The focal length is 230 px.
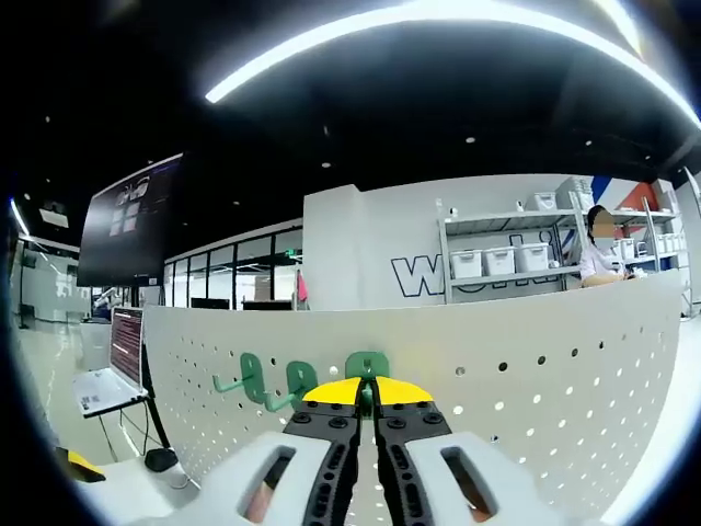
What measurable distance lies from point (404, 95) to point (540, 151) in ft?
5.80

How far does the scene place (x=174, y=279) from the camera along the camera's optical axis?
4.50m

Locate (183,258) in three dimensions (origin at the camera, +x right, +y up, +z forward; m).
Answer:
(-4.459, 0.285, 4.467)

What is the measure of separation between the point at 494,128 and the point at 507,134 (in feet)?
0.60

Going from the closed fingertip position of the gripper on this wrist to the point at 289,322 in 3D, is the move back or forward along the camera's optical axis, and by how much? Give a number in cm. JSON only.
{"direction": "forward", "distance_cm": 2.3}

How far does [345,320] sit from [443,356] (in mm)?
61

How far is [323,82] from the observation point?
1414 mm

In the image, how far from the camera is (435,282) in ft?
8.13

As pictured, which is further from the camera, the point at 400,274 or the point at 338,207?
the point at 338,207

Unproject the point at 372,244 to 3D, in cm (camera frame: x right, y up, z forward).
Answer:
(11.0, 29.4, 276.0)

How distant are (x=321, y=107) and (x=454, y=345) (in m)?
2.21

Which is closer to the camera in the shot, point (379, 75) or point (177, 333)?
point (177, 333)

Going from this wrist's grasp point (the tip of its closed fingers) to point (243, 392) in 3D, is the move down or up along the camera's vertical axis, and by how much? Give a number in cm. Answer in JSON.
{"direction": "down", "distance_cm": 5.1}

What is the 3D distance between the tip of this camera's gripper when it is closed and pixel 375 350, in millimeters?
10

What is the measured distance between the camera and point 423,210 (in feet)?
8.62

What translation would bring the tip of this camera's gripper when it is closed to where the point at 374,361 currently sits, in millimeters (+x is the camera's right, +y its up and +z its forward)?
(-5, 4, -4)

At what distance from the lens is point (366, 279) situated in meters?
2.71

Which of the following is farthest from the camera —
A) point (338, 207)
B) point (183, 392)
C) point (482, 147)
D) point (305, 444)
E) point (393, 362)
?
point (338, 207)

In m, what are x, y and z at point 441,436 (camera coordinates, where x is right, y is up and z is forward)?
(0.024, -0.052, 0.056)

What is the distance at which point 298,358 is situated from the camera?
0.478 ft

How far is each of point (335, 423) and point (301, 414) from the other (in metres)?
0.01

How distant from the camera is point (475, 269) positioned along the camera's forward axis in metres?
1.86

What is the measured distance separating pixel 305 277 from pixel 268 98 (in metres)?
2.08

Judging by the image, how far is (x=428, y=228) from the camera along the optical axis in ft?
8.46

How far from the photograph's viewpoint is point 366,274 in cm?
272.2

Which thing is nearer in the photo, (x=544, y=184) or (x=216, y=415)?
(x=216, y=415)

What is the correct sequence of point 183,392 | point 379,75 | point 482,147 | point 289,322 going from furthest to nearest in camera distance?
1. point 482,147
2. point 379,75
3. point 183,392
4. point 289,322
